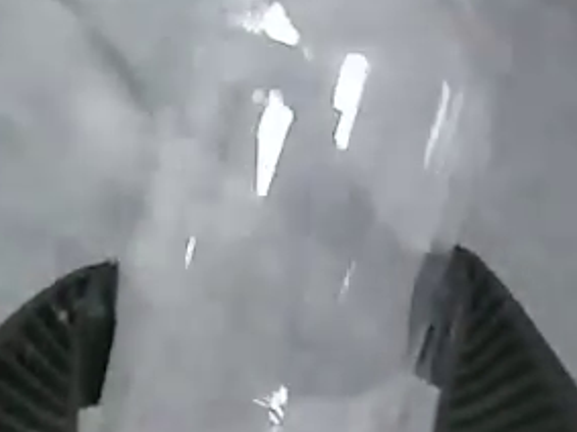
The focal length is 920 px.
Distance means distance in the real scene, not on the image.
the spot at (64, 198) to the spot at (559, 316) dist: 137 millimetres
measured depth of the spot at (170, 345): 148 millimetres
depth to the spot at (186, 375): 149 millimetres
